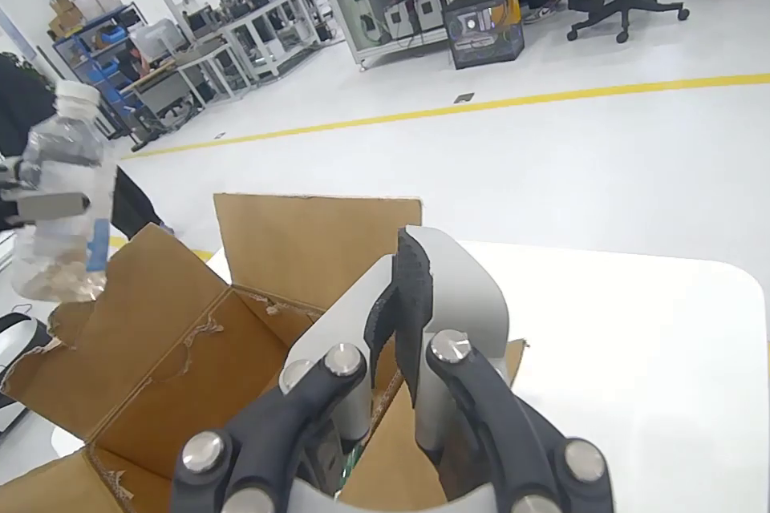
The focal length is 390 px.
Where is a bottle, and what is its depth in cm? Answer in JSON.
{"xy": [58, 256], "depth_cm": 29.5}
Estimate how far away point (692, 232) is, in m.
1.194
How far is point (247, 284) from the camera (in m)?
0.489
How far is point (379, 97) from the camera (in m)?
2.998
